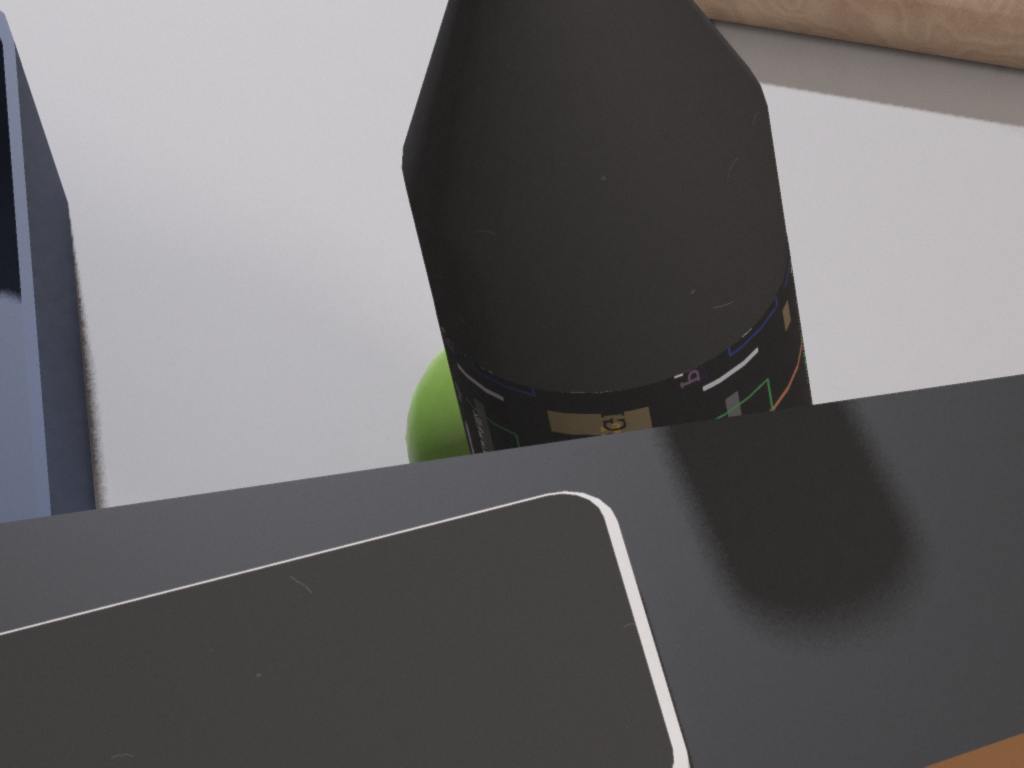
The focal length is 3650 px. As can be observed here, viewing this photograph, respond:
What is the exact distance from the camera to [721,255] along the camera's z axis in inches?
28.80

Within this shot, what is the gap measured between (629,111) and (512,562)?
13.4 cm

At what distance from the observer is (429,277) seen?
0.76 metres

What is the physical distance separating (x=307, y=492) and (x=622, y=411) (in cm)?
12.5

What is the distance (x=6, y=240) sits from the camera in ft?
3.40

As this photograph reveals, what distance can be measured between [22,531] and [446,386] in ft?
0.86

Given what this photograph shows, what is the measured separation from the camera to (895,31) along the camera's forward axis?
1022 millimetres

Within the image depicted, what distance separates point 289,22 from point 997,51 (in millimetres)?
218

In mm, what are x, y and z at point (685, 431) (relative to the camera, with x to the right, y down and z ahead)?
(30, 8, 634)

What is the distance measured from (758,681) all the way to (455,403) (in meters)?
0.31

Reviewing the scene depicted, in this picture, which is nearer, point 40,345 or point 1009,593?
point 1009,593

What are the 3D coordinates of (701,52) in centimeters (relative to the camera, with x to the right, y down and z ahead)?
(3.8, -6.6, 72.2)

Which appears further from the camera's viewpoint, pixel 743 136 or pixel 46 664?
pixel 743 136

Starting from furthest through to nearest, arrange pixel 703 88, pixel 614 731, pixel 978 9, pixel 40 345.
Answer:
pixel 978 9 → pixel 40 345 → pixel 703 88 → pixel 614 731

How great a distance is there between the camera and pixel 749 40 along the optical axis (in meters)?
1.05

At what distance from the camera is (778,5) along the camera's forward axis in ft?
3.40

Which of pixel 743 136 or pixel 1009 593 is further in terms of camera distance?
pixel 743 136

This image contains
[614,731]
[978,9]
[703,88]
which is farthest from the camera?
[978,9]

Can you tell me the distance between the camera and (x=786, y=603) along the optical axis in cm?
60.2

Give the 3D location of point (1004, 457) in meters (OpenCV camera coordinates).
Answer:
(0.083, 0.012, 0.617)

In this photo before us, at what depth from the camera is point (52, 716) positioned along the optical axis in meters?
0.60

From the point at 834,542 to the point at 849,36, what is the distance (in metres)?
0.44

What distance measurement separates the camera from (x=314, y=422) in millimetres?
969
